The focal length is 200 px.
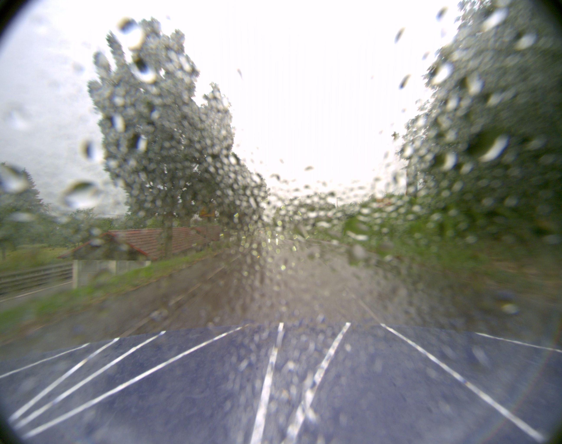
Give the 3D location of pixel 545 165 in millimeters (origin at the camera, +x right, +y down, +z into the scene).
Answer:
(6552, -1452, 4902)

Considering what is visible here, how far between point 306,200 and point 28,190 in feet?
249

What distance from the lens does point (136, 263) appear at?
12986mm

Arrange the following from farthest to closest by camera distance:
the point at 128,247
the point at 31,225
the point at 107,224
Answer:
the point at 107,224, the point at 31,225, the point at 128,247

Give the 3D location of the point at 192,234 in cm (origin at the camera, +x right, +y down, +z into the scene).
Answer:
(-1020, 119, 2237)

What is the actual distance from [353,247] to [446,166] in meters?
6.77

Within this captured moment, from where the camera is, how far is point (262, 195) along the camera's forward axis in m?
27.9

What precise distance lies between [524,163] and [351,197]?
8130 mm

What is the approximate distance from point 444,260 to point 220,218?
16779mm

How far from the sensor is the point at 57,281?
17.7m

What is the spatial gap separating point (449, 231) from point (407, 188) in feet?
81.0

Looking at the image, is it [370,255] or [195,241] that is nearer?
[370,255]

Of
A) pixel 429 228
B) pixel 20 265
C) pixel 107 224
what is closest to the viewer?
pixel 429 228

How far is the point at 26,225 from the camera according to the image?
72.3ft

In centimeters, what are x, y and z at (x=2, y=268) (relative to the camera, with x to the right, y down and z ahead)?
(-2624, 418, 1850)

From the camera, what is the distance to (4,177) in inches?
2010

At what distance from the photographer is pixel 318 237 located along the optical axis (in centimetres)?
2559

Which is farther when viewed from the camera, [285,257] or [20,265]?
[20,265]

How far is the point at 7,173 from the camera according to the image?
174 feet

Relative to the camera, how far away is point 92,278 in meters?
12.9

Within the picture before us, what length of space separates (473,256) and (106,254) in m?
18.7

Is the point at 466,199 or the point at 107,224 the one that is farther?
the point at 107,224

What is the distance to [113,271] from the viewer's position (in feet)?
42.4
